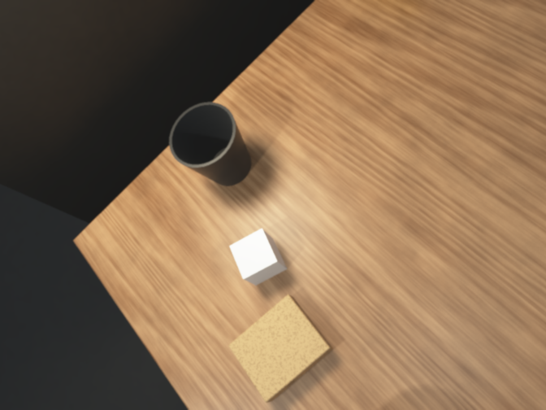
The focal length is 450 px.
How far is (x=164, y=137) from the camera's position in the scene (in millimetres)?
689

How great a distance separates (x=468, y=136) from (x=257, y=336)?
11.46 inches

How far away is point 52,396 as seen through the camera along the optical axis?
1.304m

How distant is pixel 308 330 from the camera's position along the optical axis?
42.0 centimetres

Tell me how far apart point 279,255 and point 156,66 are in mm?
312

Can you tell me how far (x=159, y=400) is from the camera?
1.207 m

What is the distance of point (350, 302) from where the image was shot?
1.435 feet

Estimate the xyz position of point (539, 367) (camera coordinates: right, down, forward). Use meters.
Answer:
(0.222, 0.135, 0.376)

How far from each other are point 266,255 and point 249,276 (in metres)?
0.026

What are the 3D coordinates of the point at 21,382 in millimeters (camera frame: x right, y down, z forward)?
(-761, 537, 1349)

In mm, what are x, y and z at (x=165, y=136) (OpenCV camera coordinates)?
(-166, -106, 689)

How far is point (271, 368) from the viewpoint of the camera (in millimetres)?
418

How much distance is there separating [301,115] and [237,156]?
0.341 feet

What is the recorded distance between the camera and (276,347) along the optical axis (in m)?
0.423

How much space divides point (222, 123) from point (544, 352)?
372 millimetres

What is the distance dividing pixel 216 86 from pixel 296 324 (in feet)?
1.362

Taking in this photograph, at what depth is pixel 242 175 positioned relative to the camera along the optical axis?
1.661 feet

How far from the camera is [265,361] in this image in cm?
42.2
